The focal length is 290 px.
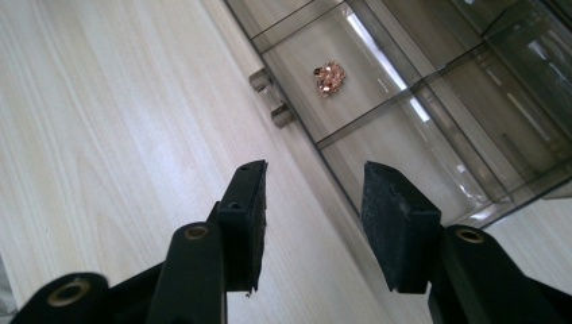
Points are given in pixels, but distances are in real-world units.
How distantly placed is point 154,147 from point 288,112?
86 millimetres

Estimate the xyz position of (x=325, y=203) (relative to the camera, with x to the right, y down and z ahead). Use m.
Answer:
(0.023, 0.023, 0.165)

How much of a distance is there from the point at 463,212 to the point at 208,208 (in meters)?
0.14

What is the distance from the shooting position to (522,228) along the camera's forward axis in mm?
151

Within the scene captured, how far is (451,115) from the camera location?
0.16 m

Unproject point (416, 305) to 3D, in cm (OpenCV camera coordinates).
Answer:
(6.8, 7.5, 15.1)

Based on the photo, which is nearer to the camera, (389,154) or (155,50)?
(389,154)

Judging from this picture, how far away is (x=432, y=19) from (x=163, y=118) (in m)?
0.17

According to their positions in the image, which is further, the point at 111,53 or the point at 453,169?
the point at 111,53

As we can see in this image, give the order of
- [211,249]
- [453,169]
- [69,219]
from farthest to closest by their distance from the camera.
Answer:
[69,219] → [453,169] → [211,249]

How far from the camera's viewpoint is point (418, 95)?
6.62 inches

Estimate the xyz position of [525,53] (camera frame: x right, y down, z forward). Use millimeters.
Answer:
(135, -61, 163)

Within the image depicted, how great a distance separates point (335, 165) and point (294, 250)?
53 millimetres

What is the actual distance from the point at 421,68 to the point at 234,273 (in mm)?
157

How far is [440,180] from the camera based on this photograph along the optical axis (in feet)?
0.53

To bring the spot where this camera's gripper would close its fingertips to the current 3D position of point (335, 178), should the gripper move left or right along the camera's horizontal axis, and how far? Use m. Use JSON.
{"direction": "right", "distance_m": 0.019}

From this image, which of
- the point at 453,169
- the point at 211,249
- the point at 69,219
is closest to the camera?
the point at 211,249

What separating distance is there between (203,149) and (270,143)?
0.137 feet

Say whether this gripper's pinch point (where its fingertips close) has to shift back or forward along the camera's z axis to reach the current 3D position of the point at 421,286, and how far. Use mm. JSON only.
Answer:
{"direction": "back", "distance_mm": 39}

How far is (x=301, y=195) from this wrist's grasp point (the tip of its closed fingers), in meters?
0.06

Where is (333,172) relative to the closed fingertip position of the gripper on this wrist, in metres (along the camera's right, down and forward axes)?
(0.018, -0.001, 0.054)

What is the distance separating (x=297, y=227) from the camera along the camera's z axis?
0.17m

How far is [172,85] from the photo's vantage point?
0.19 meters

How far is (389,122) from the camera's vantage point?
6.61 inches

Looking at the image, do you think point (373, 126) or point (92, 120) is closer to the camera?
point (373, 126)

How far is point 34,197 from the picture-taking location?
0.612 ft

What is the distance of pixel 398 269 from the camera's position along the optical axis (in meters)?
0.07
